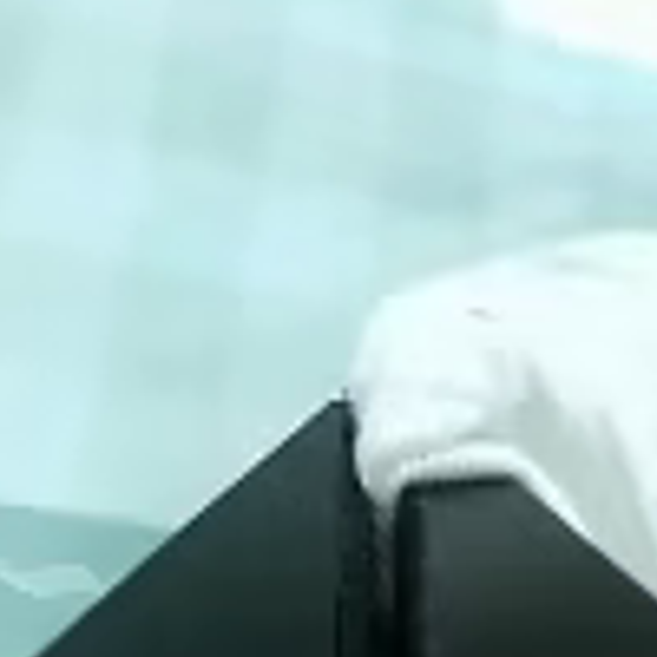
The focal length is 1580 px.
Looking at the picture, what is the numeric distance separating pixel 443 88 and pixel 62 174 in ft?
0.45

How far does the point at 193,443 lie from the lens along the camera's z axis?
0.46 meters

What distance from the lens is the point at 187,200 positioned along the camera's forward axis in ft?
1.59

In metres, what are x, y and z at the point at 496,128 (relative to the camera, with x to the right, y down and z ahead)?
(0.057, -0.069, 0.536)

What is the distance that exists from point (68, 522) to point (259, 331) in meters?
0.08

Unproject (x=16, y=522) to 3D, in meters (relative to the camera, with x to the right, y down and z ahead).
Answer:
(-0.084, 0.052, 0.437)

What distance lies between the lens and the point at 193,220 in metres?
0.48

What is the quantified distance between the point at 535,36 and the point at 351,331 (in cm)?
14.1

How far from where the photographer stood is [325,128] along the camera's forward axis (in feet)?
1.68

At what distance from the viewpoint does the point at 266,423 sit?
0.47m

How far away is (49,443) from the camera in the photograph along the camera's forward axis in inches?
17.60

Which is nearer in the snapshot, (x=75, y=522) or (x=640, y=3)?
(x=75, y=522)

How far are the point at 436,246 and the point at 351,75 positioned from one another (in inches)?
2.55

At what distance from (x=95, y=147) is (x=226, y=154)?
4.2cm

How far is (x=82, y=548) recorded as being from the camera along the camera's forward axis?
44.1cm

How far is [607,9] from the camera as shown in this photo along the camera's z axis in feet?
1.87

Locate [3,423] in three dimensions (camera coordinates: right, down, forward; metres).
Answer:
(-0.090, 0.026, 0.444)

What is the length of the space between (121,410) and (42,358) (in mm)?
27

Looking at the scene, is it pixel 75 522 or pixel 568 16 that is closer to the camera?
pixel 75 522

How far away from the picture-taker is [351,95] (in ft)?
1.71
